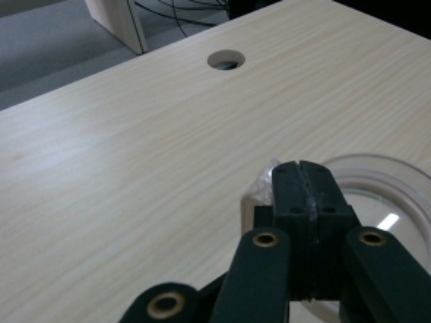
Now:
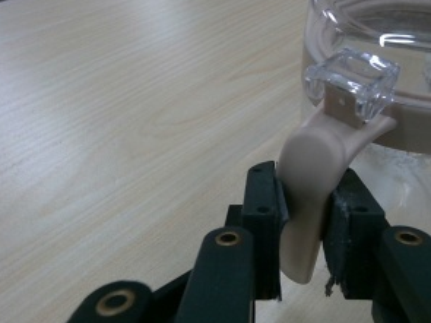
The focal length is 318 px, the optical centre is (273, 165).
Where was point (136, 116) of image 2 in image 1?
hidden
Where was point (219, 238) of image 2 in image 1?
on the gripper
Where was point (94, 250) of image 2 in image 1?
out of view
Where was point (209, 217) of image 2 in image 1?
out of view
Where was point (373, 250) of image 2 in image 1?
on the gripper
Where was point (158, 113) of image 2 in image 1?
hidden
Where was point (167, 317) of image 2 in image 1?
on the gripper
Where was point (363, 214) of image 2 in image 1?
on the gripper
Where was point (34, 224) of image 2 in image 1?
out of view
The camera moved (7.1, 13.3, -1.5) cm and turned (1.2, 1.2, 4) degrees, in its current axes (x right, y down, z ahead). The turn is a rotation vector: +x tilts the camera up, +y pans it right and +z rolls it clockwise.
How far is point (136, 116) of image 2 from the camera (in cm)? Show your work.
Same point in image 1: hidden, so can't triangulate
Depth by eye ≈ 23.8 cm
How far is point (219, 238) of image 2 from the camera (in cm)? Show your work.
Same point in image 1: it moves with the camera, so can't triangulate
Depth by eye ≈ 7.0 cm
